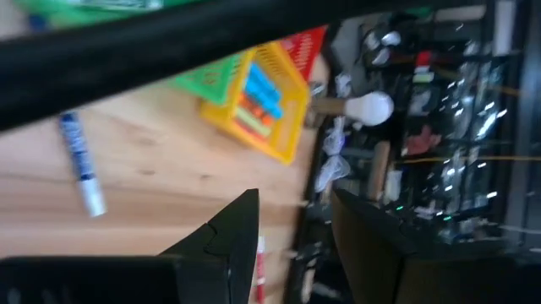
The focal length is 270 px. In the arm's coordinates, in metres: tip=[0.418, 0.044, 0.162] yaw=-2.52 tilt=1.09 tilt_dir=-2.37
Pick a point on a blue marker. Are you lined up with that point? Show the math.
Blue marker: pixel (70, 125)
Going straight down, the gripper lands at: (66, 158)
Gap right in the picture ≈ 0.005 m
Gap up in the picture ≈ 0.022 m
Picture right, in the arm's axes = (cos(yaw), sin(yaw)) = (cos(-2.52), sin(-2.52)) = (-0.813, -0.582)
Picture up, in the arm's axes = (-sin(yaw), cos(yaw)) = (0.582, -0.813)
Move = gap right × picture right + gap up × picture up = 0.005 × (-0.813, -0.582) + 0.022 × (0.582, -0.813) = (0.009, -0.021) m
New position = tip + move = (0.418, 0.044) + (0.009, -0.021) = (0.427, 0.023) m
Length of the move = √(0.009² + (-0.021)²) = 0.023 m
Lined up (within 0.02 m)? 0.023 ≥ 0.02, so no
